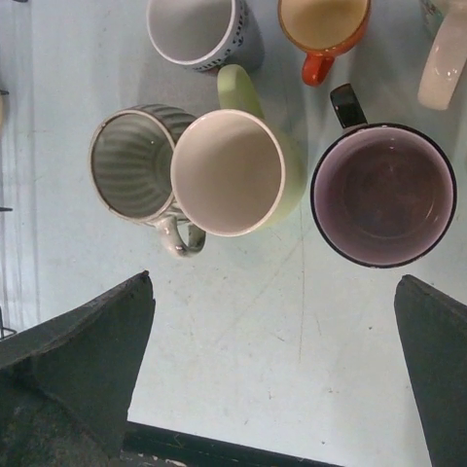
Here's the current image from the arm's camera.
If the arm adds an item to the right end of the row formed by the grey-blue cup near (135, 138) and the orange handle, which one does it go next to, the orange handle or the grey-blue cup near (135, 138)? the orange handle
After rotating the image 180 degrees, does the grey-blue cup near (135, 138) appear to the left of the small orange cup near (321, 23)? no
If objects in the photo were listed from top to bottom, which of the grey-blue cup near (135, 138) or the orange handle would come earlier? the orange handle
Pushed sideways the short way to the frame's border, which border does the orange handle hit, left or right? right
